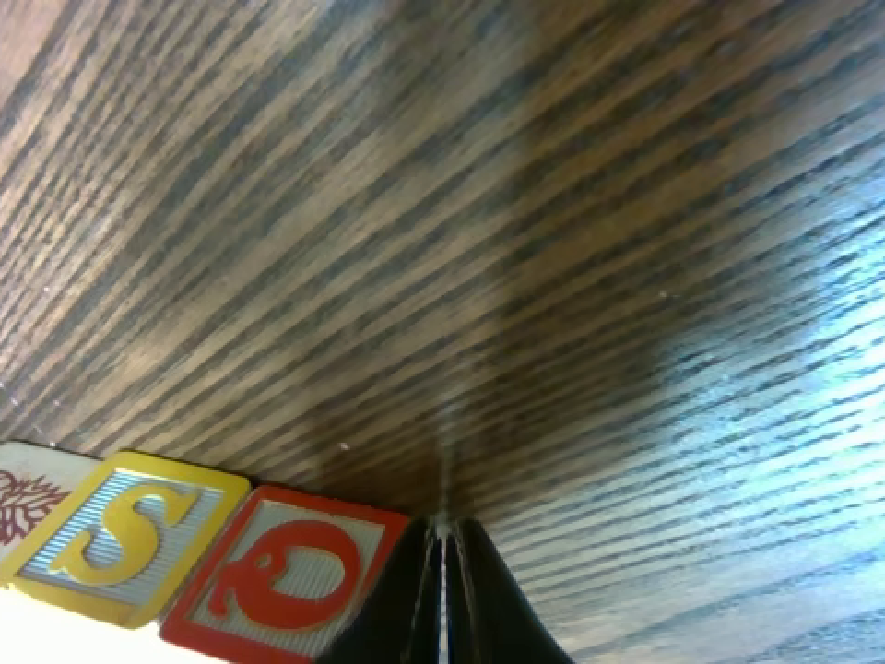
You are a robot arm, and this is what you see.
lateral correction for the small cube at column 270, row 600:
Left
